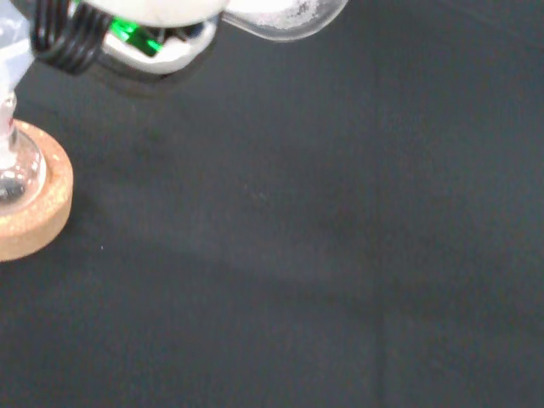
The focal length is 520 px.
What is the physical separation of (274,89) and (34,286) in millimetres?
253

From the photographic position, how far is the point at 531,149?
1.781ft

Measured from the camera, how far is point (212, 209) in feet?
1.19

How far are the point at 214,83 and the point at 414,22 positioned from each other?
284 millimetres

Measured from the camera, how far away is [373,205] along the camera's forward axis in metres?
0.42

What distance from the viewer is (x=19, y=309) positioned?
285 mm

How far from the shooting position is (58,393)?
0.889 feet

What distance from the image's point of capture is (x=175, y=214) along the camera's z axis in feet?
1.15

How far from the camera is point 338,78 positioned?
490 millimetres

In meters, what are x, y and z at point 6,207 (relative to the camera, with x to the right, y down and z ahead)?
(-0.144, 0.002, 0.281)

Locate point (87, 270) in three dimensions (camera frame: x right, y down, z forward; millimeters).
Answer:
(-111, 39, 309)

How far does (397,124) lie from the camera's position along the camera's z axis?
48.5 cm

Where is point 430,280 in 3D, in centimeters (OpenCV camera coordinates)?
(12.0, 5.8, 40.2)

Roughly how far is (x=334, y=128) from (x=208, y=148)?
121 millimetres

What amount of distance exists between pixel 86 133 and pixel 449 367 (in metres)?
0.30

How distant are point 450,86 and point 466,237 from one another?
0.620ft

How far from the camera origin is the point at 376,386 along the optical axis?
33.8 centimetres

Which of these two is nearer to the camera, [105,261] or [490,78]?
[105,261]

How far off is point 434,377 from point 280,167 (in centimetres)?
18.7

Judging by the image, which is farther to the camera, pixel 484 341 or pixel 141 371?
pixel 484 341

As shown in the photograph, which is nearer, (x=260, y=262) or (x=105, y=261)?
(x=105, y=261)

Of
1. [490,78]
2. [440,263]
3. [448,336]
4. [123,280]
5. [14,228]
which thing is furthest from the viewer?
[490,78]

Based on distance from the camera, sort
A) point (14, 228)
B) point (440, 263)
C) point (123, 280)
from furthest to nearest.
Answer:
point (440, 263)
point (123, 280)
point (14, 228)
